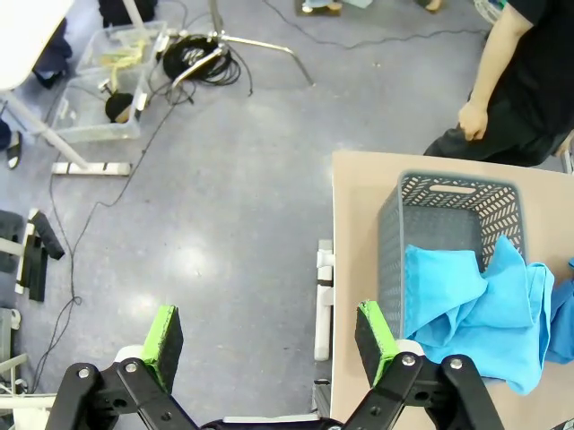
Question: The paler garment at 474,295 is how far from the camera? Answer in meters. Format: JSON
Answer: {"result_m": 0.398}

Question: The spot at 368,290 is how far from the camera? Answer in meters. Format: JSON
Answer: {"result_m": 0.500}

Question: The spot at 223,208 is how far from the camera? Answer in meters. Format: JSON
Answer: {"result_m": 1.427}

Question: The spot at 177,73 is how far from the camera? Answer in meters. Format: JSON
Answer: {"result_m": 1.600}

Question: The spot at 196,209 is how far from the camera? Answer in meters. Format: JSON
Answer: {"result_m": 1.424}

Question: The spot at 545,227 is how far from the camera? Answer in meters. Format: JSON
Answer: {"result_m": 0.541}

